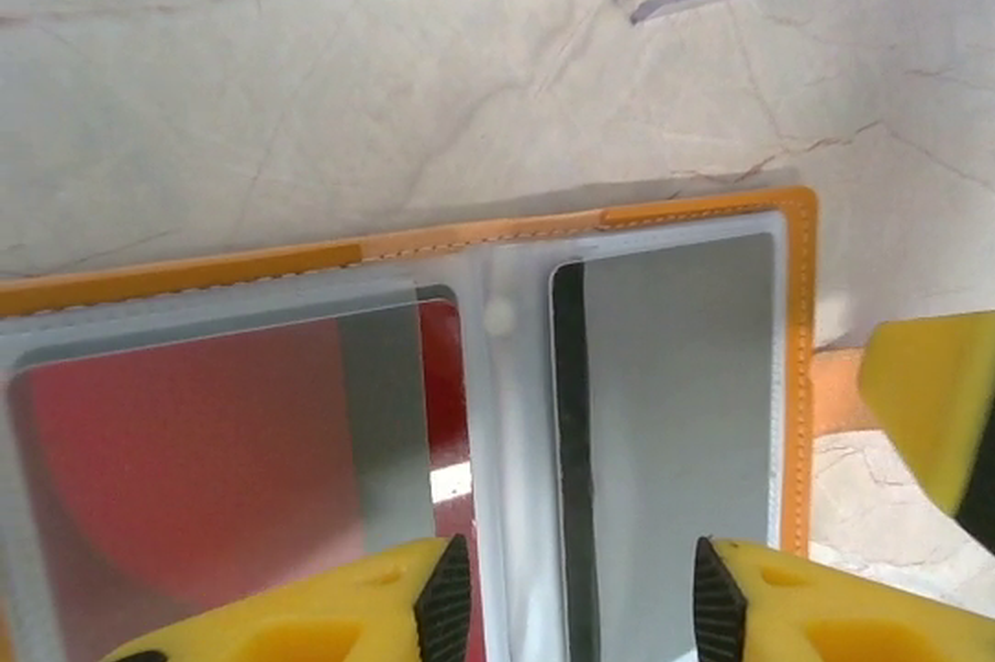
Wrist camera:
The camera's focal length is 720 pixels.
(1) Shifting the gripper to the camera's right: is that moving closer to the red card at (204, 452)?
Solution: No.
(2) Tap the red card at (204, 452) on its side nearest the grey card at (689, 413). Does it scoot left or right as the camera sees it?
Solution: Left.
